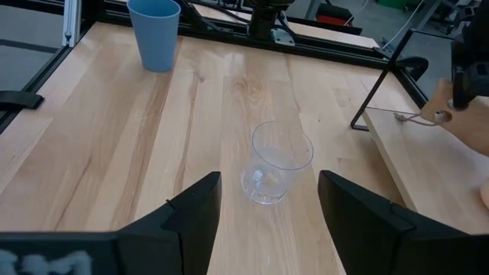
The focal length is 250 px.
To centre the blue cup at (157, 46) in the photo, should the camera be panned left or right? -> Left
If I rotate the picture 270 degrees clockwise, is the gripper above or below the blue cup at (157, 46)? -> Above
